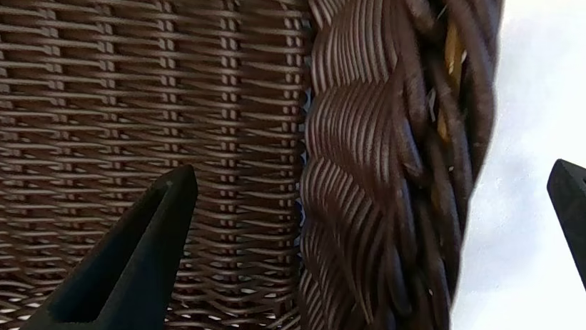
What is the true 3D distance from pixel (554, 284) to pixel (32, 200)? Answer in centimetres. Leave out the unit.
25
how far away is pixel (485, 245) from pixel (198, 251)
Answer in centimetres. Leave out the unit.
13
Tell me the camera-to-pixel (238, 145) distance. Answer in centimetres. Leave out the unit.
20
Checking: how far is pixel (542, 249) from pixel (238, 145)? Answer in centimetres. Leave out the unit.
15
